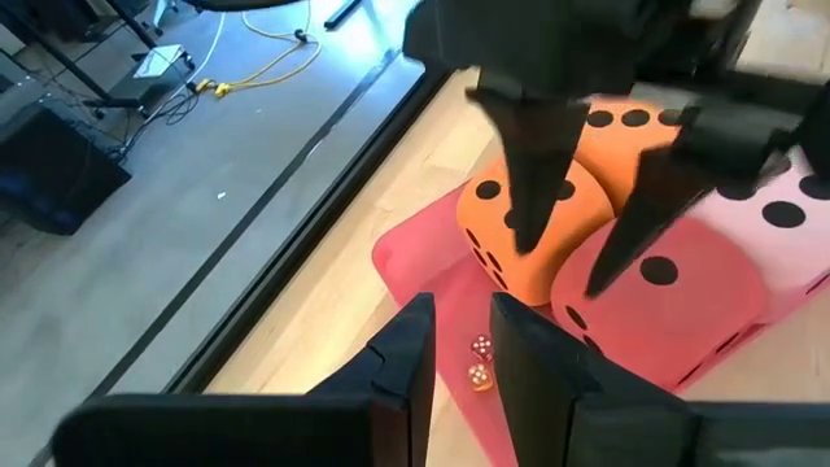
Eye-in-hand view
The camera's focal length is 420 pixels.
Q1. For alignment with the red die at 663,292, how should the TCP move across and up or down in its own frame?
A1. 0.116 m right, 0.045 m down

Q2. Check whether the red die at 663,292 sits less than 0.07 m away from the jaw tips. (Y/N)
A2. N

